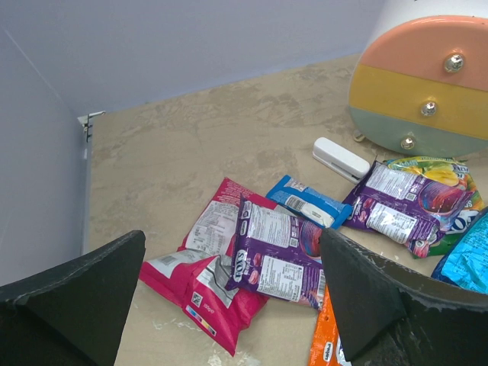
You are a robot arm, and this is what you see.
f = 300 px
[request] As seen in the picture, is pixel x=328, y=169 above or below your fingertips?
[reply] Pixel x=328, y=169 appears above the fingertips in the picture.
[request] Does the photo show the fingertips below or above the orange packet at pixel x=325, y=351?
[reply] The fingertips appear above the orange packet at pixel x=325, y=351 in the photo.
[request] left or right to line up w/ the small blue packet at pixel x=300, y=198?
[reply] Right for the small blue packet at pixel x=300, y=198.
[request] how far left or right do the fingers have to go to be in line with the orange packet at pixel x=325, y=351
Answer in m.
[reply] Roughly 0.111 metres to the right for the orange packet at pixel x=325, y=351.
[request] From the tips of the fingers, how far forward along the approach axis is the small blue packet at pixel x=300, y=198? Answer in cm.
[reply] 23.0 centimetres more.
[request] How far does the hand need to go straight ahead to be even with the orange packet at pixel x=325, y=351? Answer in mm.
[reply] The orange packet at pixel x=325, y=351: 18 millimetres.
